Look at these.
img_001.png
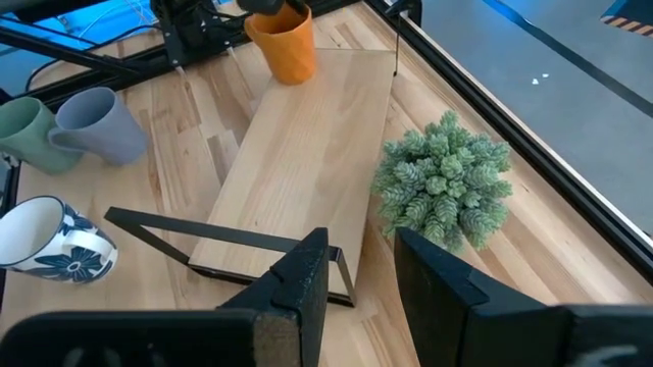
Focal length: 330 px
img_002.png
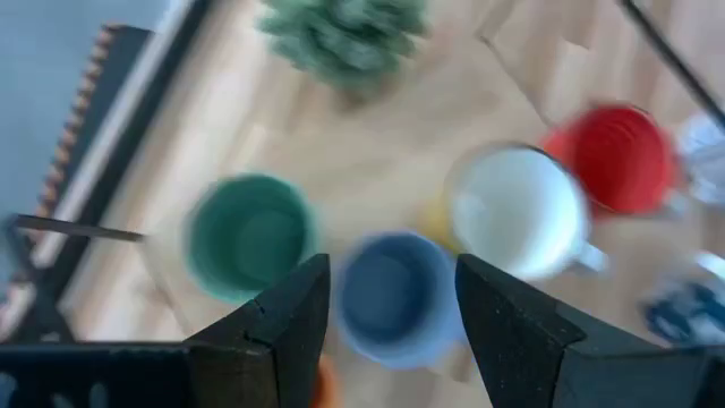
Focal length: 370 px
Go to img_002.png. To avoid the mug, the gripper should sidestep right.
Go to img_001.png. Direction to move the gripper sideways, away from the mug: right.
